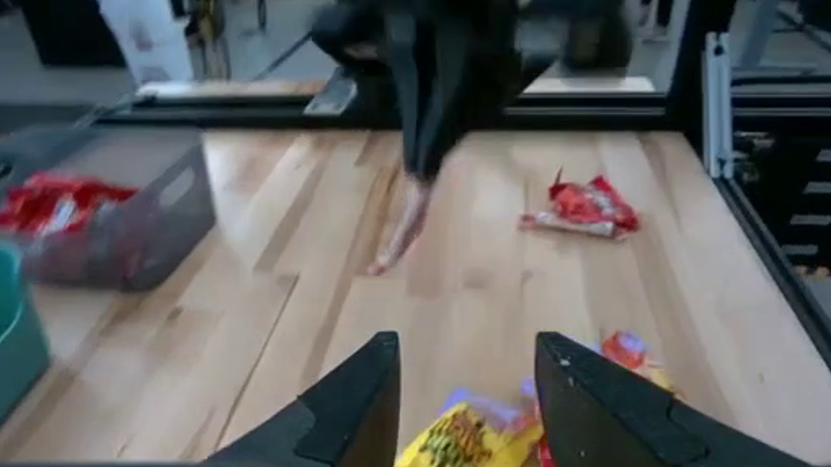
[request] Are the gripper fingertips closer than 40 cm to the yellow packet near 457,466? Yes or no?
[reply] yes
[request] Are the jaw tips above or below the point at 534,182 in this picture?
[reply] below
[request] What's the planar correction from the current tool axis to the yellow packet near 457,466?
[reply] right 0.8 cm, down 12.9 cm
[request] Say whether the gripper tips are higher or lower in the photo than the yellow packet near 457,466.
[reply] higher
